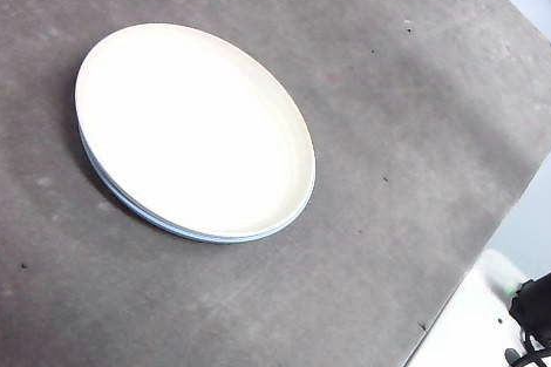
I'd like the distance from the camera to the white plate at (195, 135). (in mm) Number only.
464
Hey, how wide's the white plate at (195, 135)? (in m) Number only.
0.207
